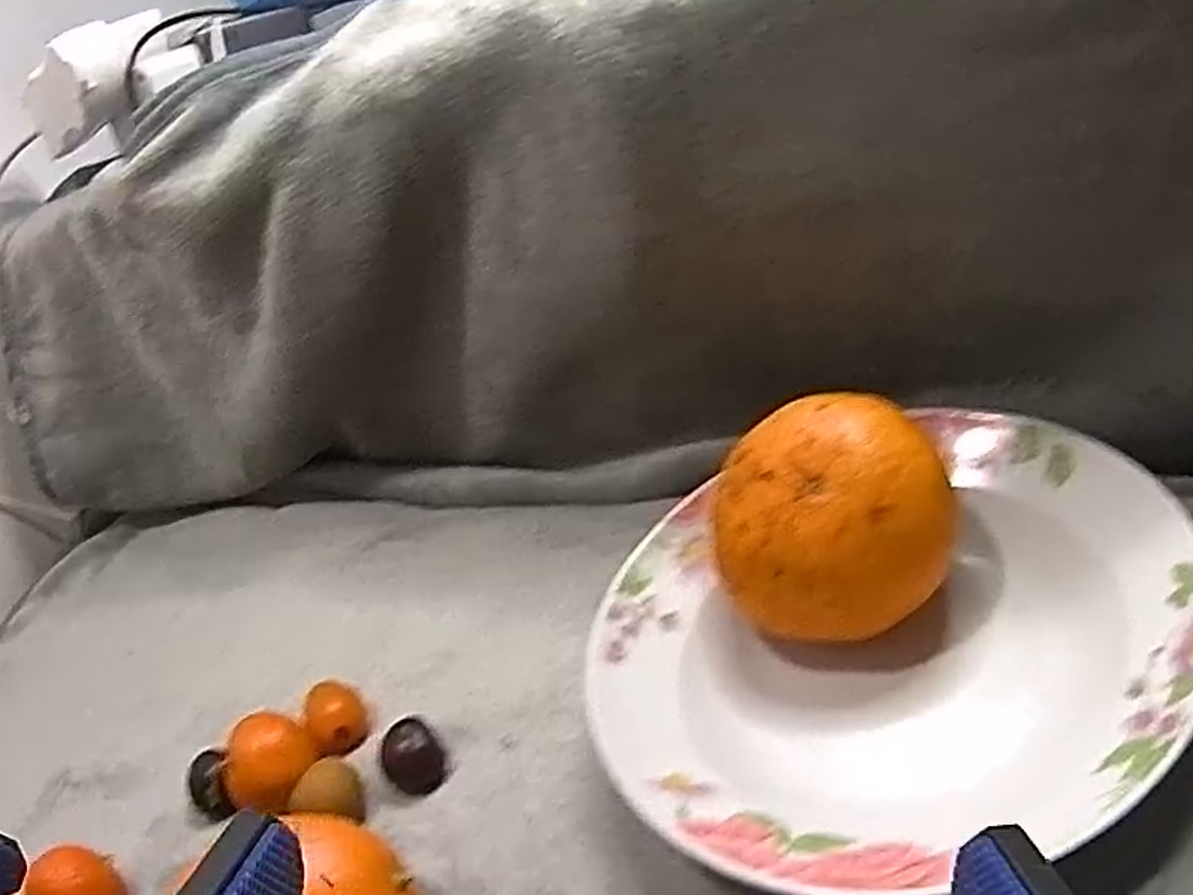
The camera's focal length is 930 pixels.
quick one: does the flowered plate at x=1050, y=680 move right or left to get to the big orange at x=834, y=505?
=> Left
If the robot picked up the big orange at x=834, y=505 and carried it over to the flowered plate at x=1050, y=680, would it move up or down in the image?
=> Down
Is the width of the big orange at x=834, y=505 smaller than 0.03 meters? Yes or no?
=> No
